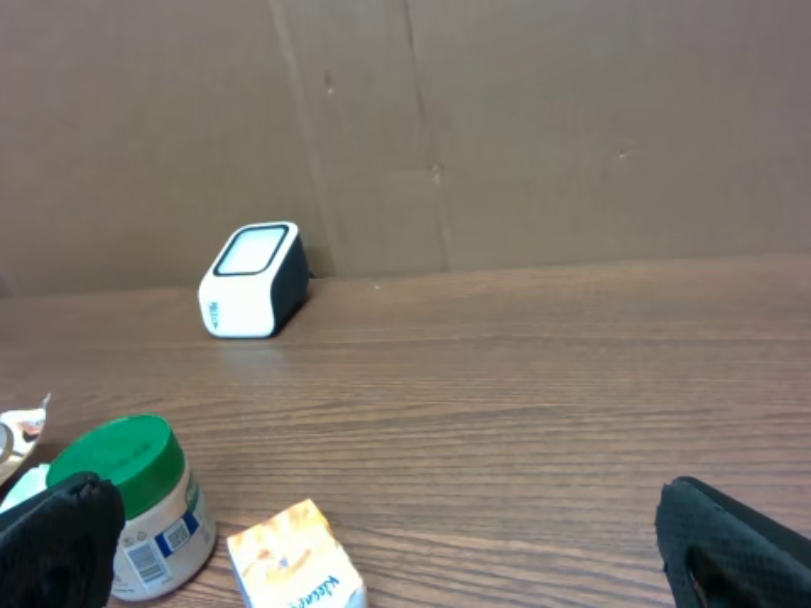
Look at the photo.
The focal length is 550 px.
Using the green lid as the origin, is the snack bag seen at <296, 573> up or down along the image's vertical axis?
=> Down.
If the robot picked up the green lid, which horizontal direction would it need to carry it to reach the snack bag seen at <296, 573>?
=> Right.
